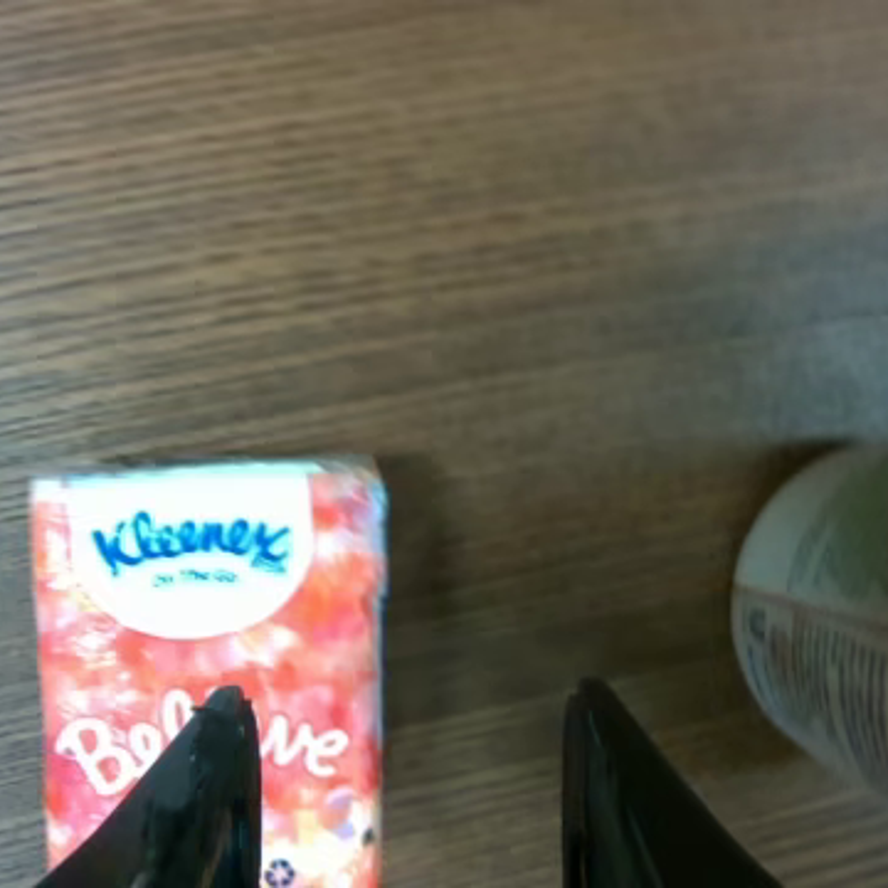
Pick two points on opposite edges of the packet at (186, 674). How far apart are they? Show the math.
Actual size ≈ 5.3 cm
Edges: (43, 674), (378, 674)
Apparent size = 378 - 43 = 335 px
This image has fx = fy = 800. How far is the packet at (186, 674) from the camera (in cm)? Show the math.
Depth = focal length · actual size / apparent size = 800 · 5.3 / 335 = 12.7 cm
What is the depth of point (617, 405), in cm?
16.0
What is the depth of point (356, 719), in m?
0.130
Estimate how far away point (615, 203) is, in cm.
15.8
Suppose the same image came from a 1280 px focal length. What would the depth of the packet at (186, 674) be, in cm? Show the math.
Depth = focal length · actual size / apparent size = 1280 · 5.3 / 335 = 20.3 cm
